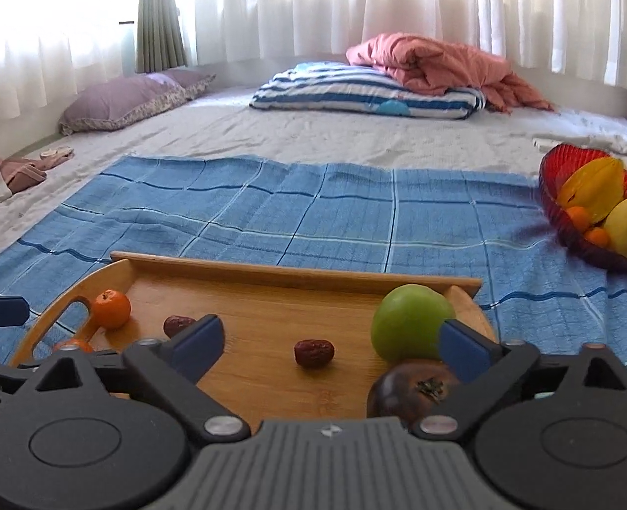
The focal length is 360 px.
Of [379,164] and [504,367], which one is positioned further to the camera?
[379,164]

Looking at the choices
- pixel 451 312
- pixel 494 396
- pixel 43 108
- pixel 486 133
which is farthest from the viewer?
pixel 43 108

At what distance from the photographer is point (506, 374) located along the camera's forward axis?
71mm

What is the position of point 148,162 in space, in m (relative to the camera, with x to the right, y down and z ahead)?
(-0.314, -0.170, 0.633)

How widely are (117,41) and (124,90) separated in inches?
14.50

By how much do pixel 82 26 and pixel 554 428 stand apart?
1658mm

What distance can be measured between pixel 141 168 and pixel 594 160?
0.73 meters

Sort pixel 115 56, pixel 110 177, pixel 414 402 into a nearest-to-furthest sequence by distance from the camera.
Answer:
pixel 414 402 < pixel 110 177 < pixel 115 56

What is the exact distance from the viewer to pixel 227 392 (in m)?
0.24

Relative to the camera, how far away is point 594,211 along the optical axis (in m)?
0.36

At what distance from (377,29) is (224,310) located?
4.702ft

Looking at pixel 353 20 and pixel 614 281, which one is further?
pixel 353 20

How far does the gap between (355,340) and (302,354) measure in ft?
0.16

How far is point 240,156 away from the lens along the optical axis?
594 mm

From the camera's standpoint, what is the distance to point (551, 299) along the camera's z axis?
0.30 m

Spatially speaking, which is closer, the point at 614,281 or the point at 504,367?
the point at 504,367

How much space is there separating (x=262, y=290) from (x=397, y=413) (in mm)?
186

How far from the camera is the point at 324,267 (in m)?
0.37

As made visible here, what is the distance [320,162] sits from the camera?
649mm

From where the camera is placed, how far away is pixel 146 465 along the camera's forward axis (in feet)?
0.15

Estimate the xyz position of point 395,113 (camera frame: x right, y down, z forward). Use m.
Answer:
(0.225, -0.389, 0.951)

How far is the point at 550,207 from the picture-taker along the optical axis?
1.257 feet

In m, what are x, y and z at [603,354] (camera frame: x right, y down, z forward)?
(0.072, 0.027, 0.069)
